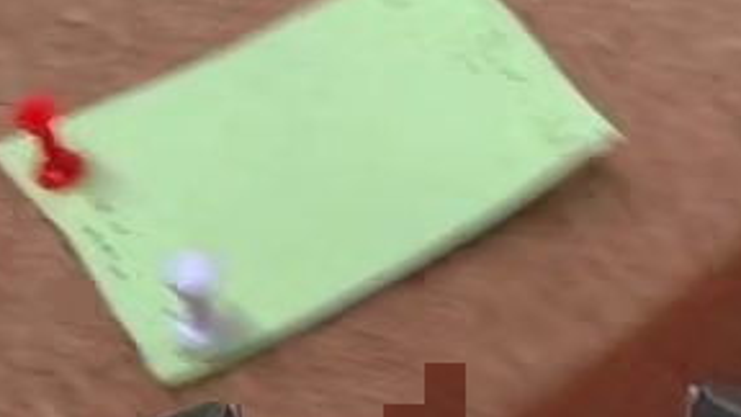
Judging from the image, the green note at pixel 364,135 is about 3.3 inches long.
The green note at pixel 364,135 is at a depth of 6.3 inches.
